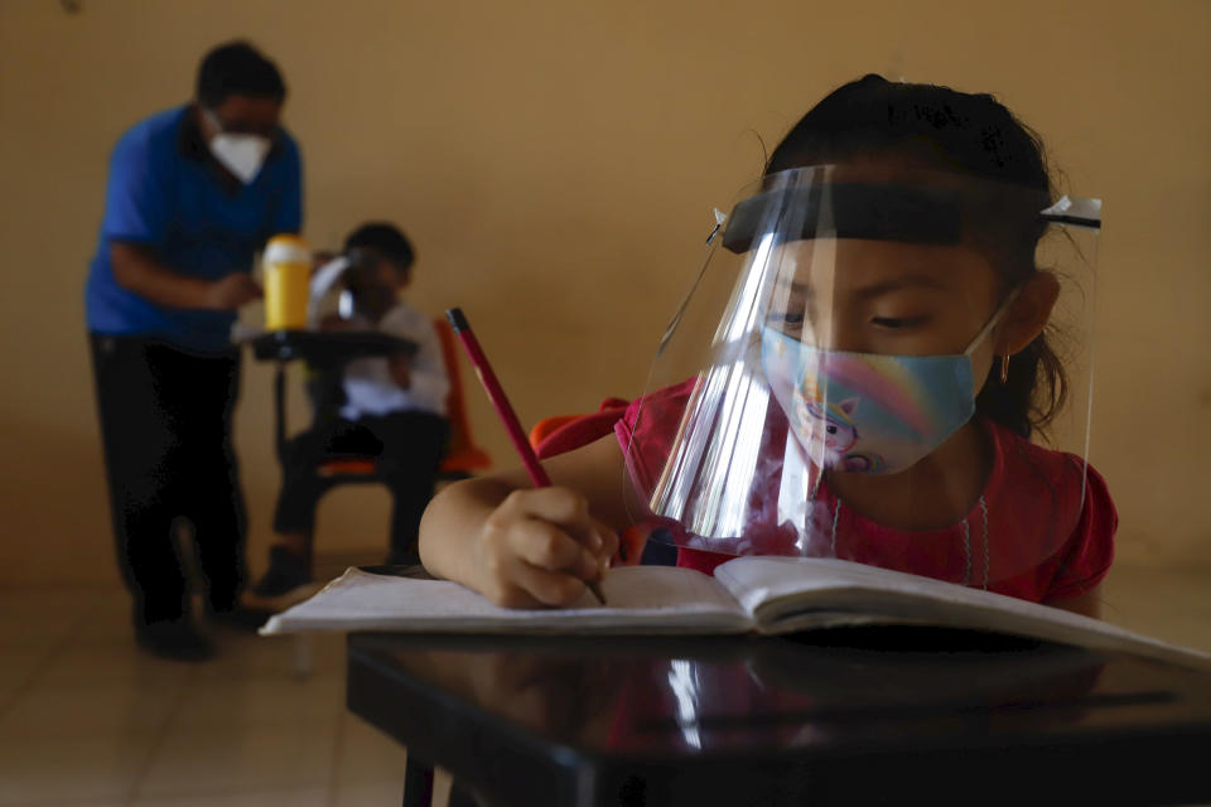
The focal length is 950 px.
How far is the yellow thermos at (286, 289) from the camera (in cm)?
216.2
